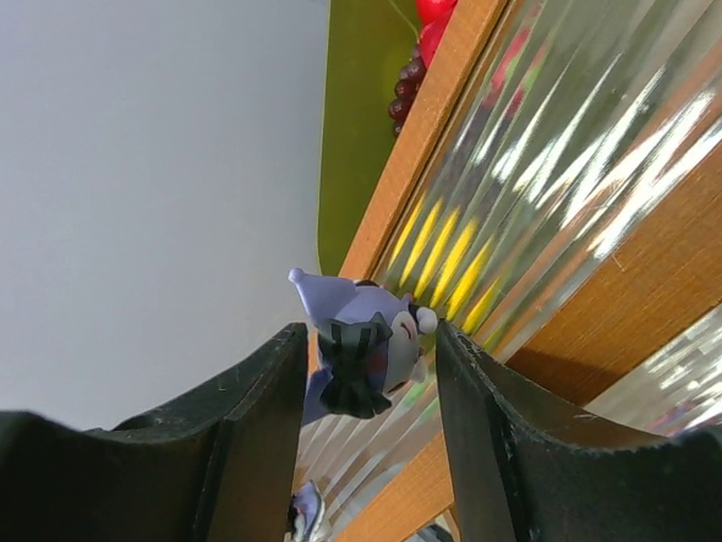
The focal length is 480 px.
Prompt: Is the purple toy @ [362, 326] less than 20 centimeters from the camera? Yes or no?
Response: Yes

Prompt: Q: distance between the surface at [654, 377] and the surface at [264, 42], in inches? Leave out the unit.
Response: 23.7

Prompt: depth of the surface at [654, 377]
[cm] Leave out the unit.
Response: 9.4

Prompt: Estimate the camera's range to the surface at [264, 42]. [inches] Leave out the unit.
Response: 23.0

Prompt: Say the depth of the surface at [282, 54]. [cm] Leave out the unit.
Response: 59.6

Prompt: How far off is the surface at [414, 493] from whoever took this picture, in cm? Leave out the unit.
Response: 16.9

